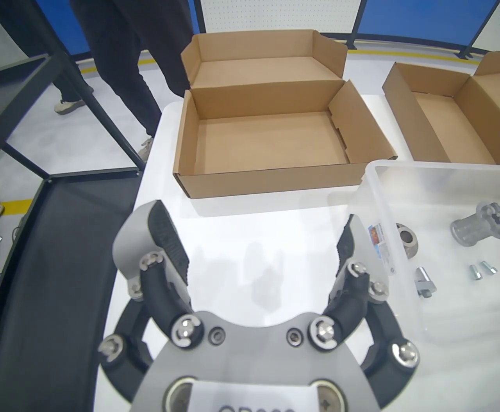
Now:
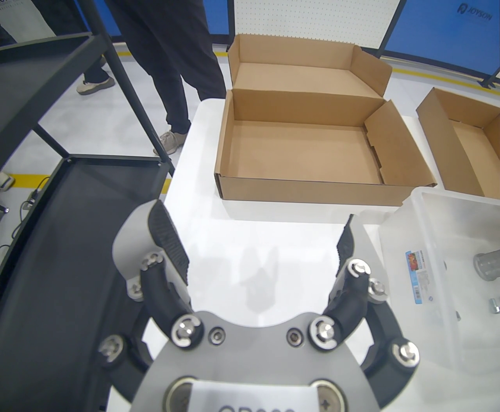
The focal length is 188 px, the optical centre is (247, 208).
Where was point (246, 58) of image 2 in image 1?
[206, 57]
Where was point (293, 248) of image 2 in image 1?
[262, 238]
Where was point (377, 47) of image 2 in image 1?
[350, 31]
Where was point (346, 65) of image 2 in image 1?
[308, 51]
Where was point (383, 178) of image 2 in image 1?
[349, 158]
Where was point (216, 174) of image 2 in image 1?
[175, 174]
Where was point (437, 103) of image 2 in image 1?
[400, 77]
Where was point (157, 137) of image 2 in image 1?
[131, 148]
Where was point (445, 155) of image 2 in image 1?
[412, 127]
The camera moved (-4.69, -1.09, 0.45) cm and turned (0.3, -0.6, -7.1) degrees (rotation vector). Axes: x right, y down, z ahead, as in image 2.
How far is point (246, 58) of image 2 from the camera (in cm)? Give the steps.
In image 1: (206, 57)
Lens distortion: too large to triangulate
Depth ≈ 45.6 cm
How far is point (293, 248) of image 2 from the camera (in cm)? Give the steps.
In image 1: (262, 238)
Lens distortion: small
Without the rotation = (262, 238) rotated by (-0.3, 0.6, 7.1) degrees = (260, 241)
Shift in x = 260 - 293 = -33 px
Pixels from centre = 260 - 247 = 13 px
Depth = (focal length · move right - pixels from centre · move ahead) / shift = (188 · (-4.69) - 13 · 0.45) / (-33) = (-881.72 - 5.85) / (-33) = -887.57 / (-33) = 26.9 cm
